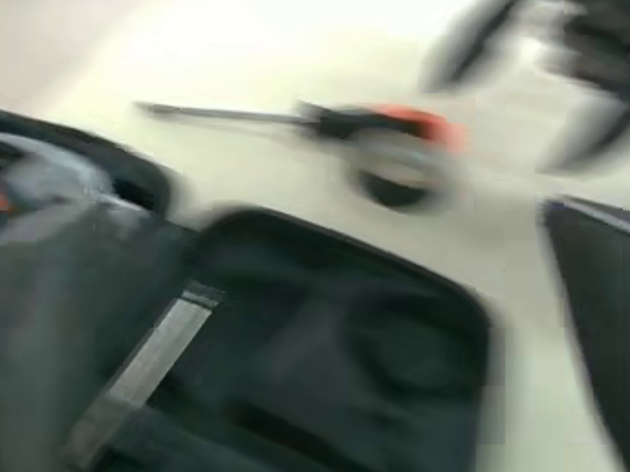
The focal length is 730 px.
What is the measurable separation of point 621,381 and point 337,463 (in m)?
0.176

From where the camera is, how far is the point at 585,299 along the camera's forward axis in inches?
3.77

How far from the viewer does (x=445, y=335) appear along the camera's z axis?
0.302 meters

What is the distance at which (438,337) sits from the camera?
0.991ft

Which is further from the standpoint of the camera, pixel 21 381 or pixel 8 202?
pixel 8 202

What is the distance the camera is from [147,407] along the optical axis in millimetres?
247

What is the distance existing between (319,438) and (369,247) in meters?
0.093

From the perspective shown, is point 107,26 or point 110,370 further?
point 107,26

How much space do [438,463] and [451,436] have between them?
1.4cm

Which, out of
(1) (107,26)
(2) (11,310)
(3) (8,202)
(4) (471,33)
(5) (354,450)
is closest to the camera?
(2) (11,310)

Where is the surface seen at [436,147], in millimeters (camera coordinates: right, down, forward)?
(70, -52, 422)

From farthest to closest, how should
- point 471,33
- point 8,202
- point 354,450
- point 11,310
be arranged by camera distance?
1. point 471,33
2. point 8,202
3. point 354,450
4. point 11,310

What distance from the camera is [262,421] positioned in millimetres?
254

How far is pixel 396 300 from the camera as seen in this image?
307mm

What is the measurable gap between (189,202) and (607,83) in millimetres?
214

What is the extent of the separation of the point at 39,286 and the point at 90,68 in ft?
1.368

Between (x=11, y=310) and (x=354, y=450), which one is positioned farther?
(x=354, y=450)

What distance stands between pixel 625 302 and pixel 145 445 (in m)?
0.185

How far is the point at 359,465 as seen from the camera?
24.9cm

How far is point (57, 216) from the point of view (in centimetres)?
9.2

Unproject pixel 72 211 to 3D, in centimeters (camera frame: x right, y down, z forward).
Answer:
(-3.3, -0.3, 9.7)

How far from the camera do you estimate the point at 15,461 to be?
0.074 meters

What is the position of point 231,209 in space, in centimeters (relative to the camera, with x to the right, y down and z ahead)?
(-3.8, -1.2, 32.6)
